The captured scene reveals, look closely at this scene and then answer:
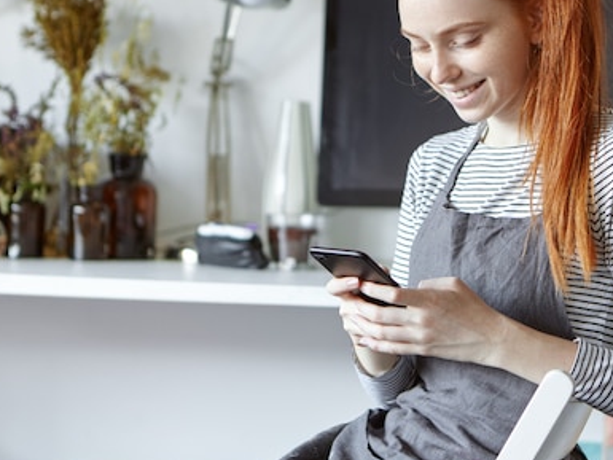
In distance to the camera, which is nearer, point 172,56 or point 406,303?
point 406,303

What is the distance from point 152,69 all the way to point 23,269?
1.65 ft

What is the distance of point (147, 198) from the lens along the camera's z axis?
221 cm

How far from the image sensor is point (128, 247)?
218 cm

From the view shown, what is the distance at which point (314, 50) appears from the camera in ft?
7.49

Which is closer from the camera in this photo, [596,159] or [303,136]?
[596,159]

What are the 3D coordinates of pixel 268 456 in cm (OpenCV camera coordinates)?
(-7, 41, 232)

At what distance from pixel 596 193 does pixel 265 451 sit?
1.32 meters

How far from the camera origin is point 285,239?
2066mm

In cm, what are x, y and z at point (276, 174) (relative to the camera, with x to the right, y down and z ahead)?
(-5, -9, 214)

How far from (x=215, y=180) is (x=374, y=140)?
0.30 meters

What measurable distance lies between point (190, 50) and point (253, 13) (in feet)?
0.45

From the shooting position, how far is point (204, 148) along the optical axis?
92.1 inches

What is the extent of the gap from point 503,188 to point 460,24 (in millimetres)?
176

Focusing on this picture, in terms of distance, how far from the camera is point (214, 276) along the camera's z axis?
1878 millimetres

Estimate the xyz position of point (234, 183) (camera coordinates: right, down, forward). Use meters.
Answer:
(-0.13, -0.08, 2.32)

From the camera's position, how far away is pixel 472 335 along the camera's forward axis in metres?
1.09

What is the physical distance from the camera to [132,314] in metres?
2.36

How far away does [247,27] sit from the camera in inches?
90.4

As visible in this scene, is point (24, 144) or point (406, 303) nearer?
point (406, 303)

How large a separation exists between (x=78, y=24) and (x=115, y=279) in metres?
0.61
